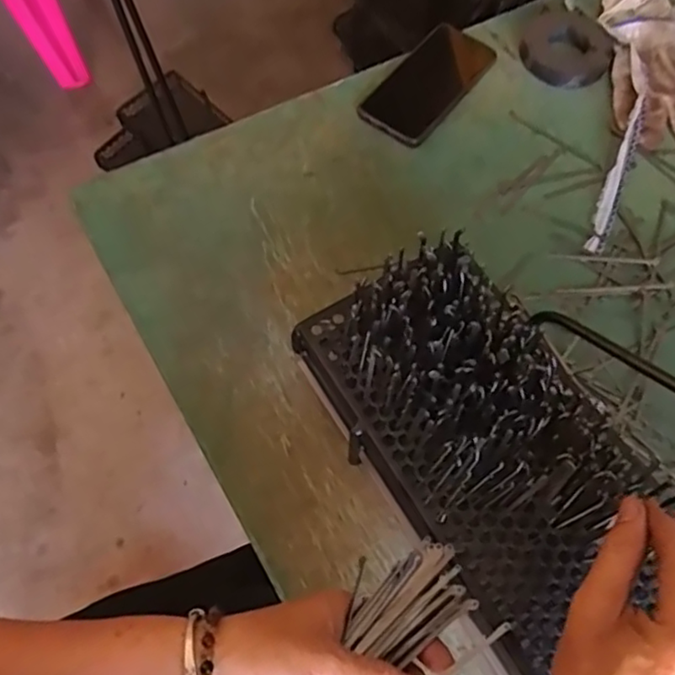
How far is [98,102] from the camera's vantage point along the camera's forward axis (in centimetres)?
145.0

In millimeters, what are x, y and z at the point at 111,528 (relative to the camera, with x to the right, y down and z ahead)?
(-381, 323, 1038)

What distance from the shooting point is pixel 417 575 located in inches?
13.65

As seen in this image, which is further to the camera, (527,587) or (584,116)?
(584,116)

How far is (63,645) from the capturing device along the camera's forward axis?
29.7 cm

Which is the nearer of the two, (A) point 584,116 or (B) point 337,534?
(B) point 337,534

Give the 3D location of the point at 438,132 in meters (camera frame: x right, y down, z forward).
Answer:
(0.104, -0.209, 0.636)

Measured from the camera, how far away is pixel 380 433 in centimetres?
39.8

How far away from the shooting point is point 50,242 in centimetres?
132.8

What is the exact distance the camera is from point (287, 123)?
2.053 ft

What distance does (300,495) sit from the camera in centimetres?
46.0

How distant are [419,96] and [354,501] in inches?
16.70

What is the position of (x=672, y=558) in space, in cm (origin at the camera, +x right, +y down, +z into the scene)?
(15.0, 9.9, 26.3)

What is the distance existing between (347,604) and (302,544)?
110mm

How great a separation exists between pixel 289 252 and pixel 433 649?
1.164 feet

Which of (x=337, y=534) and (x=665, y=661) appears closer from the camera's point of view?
(x=665, y=661)

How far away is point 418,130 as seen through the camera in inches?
24.94

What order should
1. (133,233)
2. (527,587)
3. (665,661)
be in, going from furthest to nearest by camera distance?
(133,233) > (527,587) > (665,661)

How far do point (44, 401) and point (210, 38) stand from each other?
1.044 m

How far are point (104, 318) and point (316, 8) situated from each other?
3.190 ft

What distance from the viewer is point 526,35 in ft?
2.267

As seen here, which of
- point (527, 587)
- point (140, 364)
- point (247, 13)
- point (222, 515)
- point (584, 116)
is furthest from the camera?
point (247, 13)

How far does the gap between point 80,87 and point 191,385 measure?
1.268 meters
